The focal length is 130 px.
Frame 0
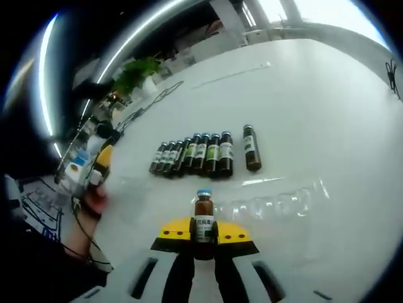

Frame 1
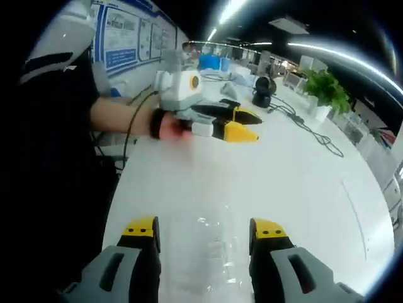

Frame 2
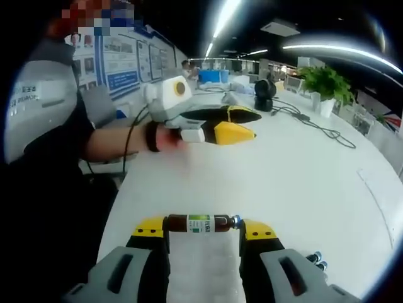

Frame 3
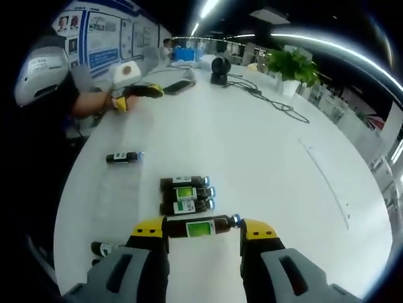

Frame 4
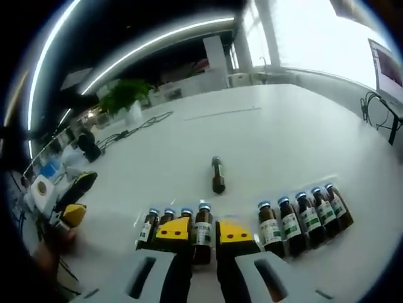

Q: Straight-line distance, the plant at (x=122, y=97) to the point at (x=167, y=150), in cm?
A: 63.4 centimeters
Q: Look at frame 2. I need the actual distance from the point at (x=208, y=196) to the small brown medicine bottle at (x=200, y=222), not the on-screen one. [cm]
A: 8.8 centimeters
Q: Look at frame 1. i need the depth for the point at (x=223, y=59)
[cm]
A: 115.6 centimeters
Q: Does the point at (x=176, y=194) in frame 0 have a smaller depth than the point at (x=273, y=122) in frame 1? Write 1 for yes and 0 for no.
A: 1
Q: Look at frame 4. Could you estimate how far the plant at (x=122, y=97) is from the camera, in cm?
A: 65.4 centimeters
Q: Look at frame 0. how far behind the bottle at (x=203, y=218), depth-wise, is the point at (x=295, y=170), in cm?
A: 2.2 centimeters
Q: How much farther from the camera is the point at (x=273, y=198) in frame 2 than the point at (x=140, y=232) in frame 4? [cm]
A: 2.8 centimeters
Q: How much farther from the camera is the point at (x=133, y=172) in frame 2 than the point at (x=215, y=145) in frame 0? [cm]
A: 4.8 centimeters
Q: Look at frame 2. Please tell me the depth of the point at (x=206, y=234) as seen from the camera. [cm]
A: 14.4 centimeters
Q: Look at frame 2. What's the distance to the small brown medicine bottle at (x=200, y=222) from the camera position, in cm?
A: 10.5 centimeters
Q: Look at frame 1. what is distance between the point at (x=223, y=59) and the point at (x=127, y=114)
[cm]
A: 134.2 centimeters
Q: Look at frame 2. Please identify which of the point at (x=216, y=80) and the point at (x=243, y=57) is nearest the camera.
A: The point at (x=216, y=80)
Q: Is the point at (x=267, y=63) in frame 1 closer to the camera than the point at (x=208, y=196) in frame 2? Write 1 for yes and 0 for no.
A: 0
